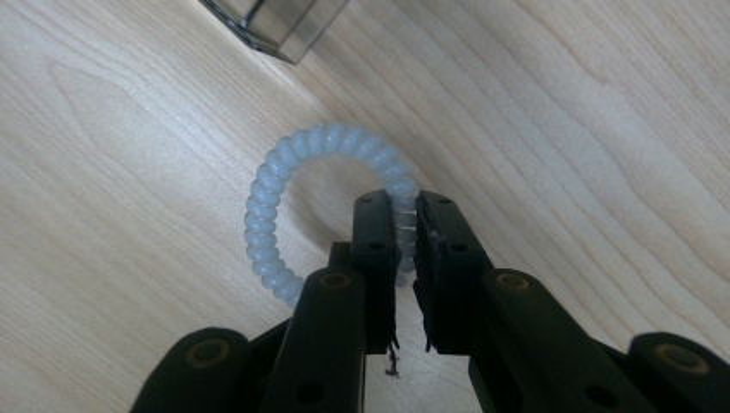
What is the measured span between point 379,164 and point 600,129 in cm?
9.3

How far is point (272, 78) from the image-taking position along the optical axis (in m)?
0.132

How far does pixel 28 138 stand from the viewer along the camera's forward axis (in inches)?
5.23

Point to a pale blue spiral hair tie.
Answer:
[293, 184]

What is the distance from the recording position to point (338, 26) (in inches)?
5.10

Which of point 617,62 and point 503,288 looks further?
point 617,62

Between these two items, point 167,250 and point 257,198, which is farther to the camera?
point 167,250

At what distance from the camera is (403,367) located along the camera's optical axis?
0.502 feet

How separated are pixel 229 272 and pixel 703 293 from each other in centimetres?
19.0

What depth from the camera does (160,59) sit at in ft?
0.426

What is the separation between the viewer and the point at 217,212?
0.140m

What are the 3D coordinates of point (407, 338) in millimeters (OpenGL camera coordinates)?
(17, -53, -151)

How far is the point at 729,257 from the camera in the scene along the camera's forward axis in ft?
0.487

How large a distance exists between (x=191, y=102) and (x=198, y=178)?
2.7 cm

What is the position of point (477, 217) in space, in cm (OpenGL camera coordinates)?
(4.3, -0.4, -14.3)

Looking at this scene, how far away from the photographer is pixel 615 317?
0.499 feet

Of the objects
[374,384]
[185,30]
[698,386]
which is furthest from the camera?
[374,384]

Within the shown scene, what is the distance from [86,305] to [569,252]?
190 millimetres
